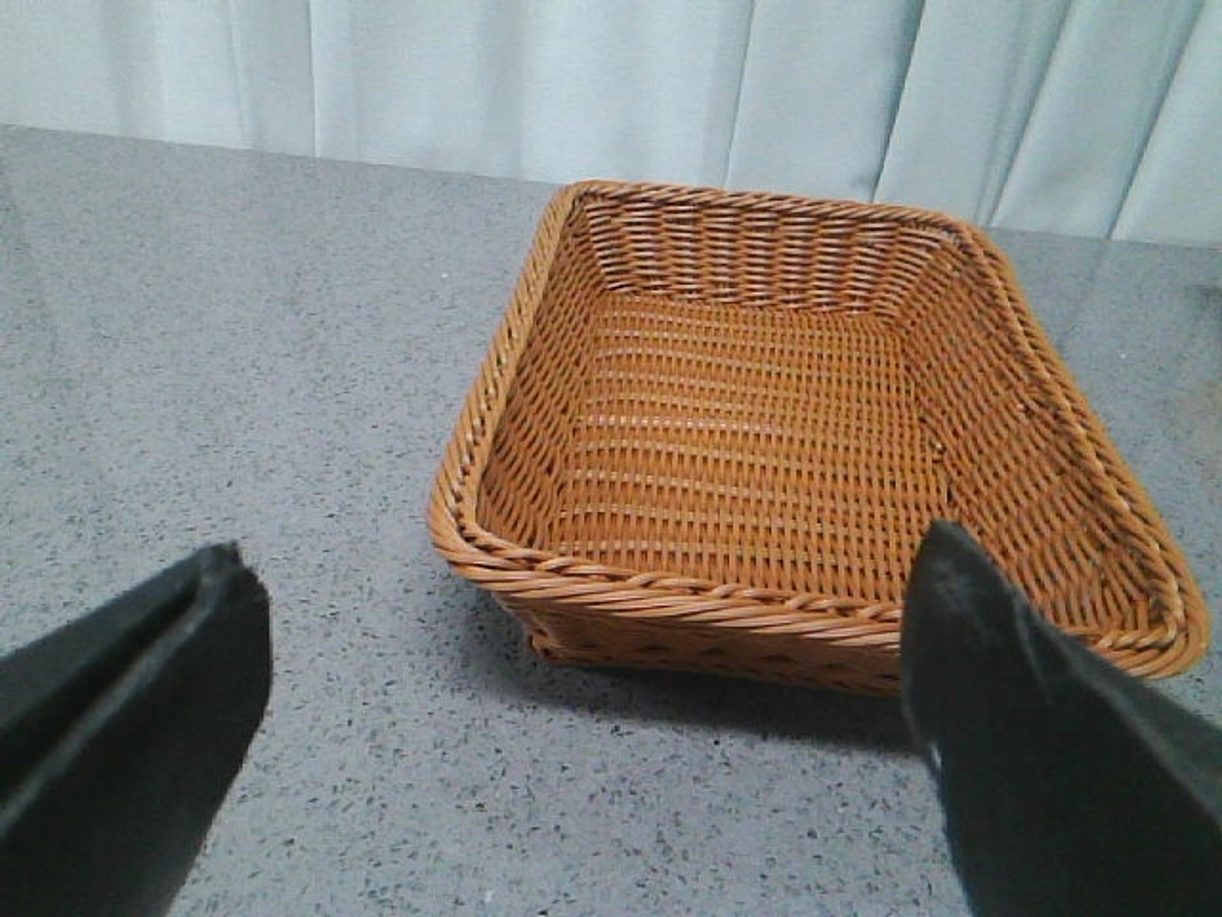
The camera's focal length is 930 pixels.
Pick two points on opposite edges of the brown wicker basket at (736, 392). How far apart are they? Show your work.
Physical size ~ 24.2 cm
Edge pixels: (464, 408), (1131, 473)
Apparent size = sqrt((1131 - 464)**2 + (473 - 408)**2) = 670 px
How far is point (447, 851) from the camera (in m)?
0.269
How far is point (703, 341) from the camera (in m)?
0.512
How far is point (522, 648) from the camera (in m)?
0.333
